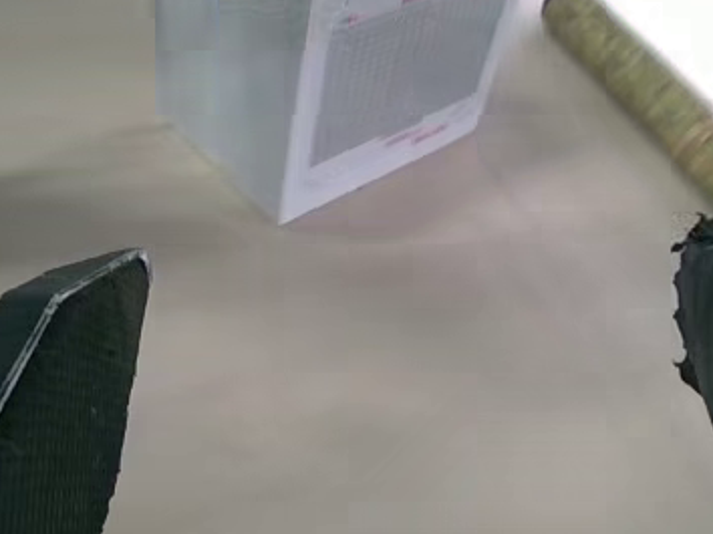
So how far away from us is the white box seen at <349, 71> in this picture (metres)? Answer in JSON.
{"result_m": 0.368}
Estimate the camera's range to pixel <544, 11>. In metres, please. Answer in JSON.
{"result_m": 0.572}
i need the depth for pixel <353, 49>
In metres, please. Answer in JSON.
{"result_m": 0.360}
